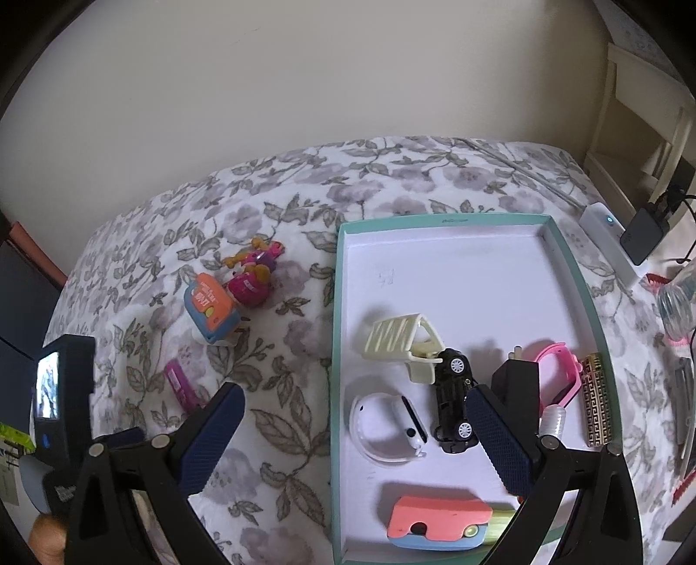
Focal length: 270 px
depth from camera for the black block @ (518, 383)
14.5 cm

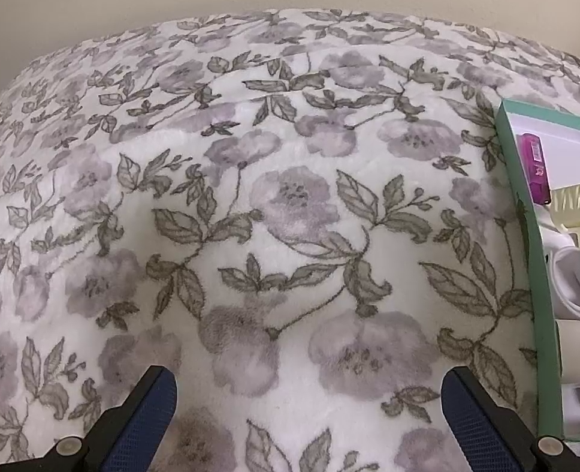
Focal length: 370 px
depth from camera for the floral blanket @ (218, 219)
28.1 cm

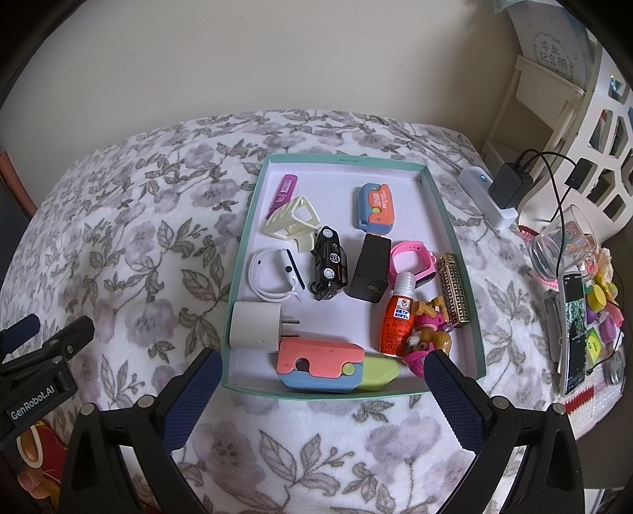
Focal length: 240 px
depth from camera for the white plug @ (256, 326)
19.1 cm

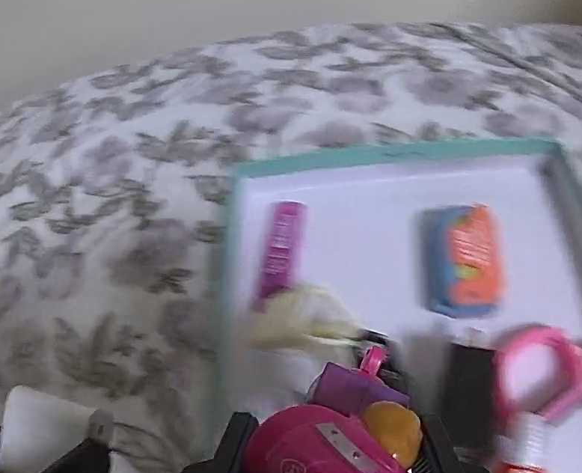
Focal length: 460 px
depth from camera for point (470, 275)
24.2 cm

